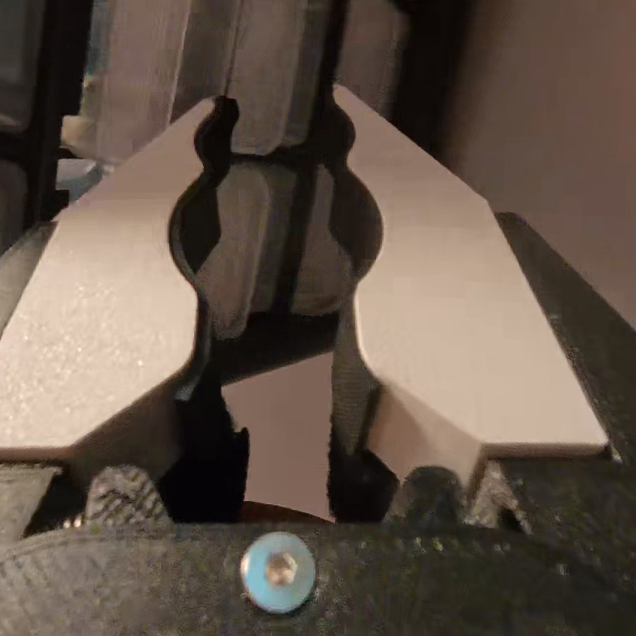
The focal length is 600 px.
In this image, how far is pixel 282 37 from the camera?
0.16m

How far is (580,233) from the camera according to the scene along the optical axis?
211 mm

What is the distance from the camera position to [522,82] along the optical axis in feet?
0.69

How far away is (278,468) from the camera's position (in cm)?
33.6

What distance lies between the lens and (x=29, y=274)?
0.274ft

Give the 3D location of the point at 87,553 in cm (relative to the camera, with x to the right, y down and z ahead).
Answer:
(-2.0, 1.9, 5.7)

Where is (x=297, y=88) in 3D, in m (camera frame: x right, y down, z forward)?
(-0.007, -0.074, 0.182)

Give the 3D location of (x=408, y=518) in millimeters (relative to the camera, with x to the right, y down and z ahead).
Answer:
(8, 17, 64)

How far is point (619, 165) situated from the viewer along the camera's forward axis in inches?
7.75

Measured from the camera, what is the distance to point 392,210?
0.315ft

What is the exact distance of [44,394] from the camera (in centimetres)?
7.1

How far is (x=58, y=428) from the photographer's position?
0.07m
